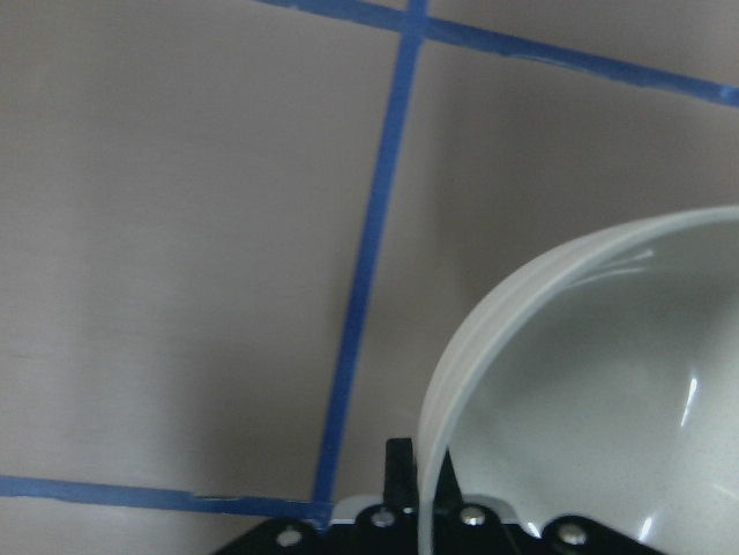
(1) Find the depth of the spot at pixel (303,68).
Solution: 23.7 cm
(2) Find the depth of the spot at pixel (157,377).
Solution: 24.3 cm
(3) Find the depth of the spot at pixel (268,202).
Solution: 24.2 cm
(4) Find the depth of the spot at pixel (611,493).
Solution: 21.7 cm
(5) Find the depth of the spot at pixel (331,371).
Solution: 25.4 cm
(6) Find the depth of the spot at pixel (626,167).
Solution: 26.3 cm
